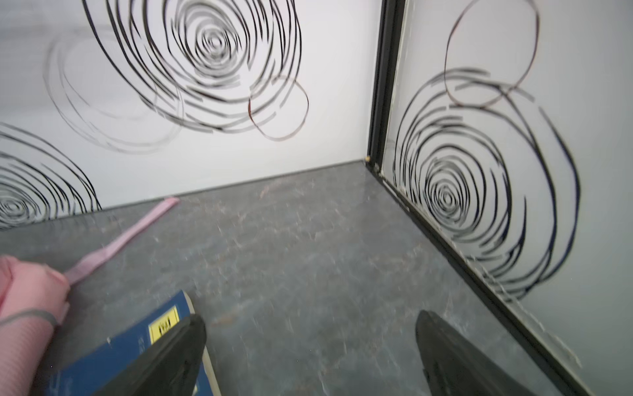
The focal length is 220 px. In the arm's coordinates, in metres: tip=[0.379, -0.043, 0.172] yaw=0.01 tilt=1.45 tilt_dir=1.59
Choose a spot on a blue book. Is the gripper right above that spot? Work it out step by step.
Blue book: at (82, 378)
Spot straight below the gripper: below the picture
Gap right in the picture ≈ -0.229 m
Gap up in the picture ≈ 0.036 m
Picture right, in the arm's axes = (cos(yaw), sin(yaw)) = (cos(0.01), sin(0.01)) = (1.000, 0.010)
Picture up, in the arm's axes = (-sin(yaw), cos(yaw)) = (-0.010, 1.000)
Move = gap right × picture right + gap up × picture up = -0.229 × (1.000, 0.010) + 0.036 × (-0.010, 1.000) = (-0.229, 0.034) m
Target = tip + move = (0.379, -0.043) + (-0.229, 0.034) = (0.150, -0.009) m
Distance to move = √((-0.229)² + 0.034²) = 0.232 m
Lined up (within 0.02 m)? 0.232 ≥ 0.02, so no
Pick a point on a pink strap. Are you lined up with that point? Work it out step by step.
Pink strap: at (100, 256)
Spot straight below the gripper: below the picture
Gap right in the picture ≈ -0.331 m
Gap up in the picture ≈ 0.185 m
Picture right, in the arm's axes = (cos(yaw), sin(yaw)) = (cos(0.01), sin(0.01)) = (1.000, 0.010)
Picture up, in the arm's axes = (-sin(yaw), cos(yaw)) = (-0.010, 1.000)
Move = gap right × picture right + gap up × picture up = -0.331 × (1.000, 0.010) + 0.185 × (-0.010, 1.000) = (-0.333, 0.182) m
Target = tip + move = (0.379, -0.043) + (-0.333, 0.182) = (0.046, 0.139) m
Distance to move = √((-0.333)² + 0.182²) = 0.379 m
Lined up (within 0.02 m)? 0.379 ≥ 0.02, so no
